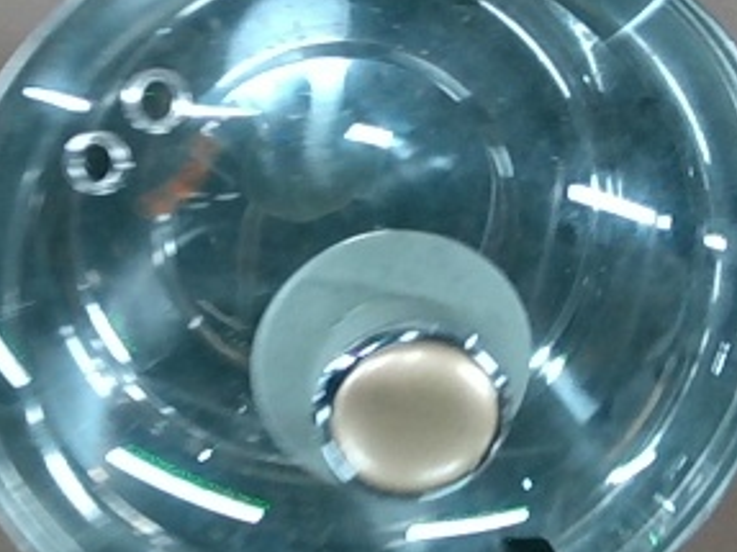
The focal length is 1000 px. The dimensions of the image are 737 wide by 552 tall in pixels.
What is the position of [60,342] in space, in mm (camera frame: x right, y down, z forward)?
(-94, 20, 300)

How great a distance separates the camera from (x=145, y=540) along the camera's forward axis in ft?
1.021

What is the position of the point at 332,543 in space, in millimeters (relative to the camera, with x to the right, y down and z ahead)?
(-13, 89, 343)

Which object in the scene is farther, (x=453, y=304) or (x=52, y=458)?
(x=52, y=458)

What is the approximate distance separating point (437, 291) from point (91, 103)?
0.350 ft

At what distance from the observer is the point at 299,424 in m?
0.238

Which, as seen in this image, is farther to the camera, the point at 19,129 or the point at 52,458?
the point at 52,458

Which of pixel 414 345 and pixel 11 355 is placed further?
pixel 11 355

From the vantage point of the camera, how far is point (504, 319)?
0.249m

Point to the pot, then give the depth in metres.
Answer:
(376,278), 0.241 metres

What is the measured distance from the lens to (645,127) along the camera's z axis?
1.009ft

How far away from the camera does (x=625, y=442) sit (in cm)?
32.9

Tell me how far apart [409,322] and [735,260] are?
127 mm

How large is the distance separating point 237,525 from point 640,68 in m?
0.194

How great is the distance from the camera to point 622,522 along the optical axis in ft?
1.071

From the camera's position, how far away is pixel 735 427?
1.032 feet

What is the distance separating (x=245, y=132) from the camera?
1.061 feet

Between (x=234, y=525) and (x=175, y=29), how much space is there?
6.55 inches
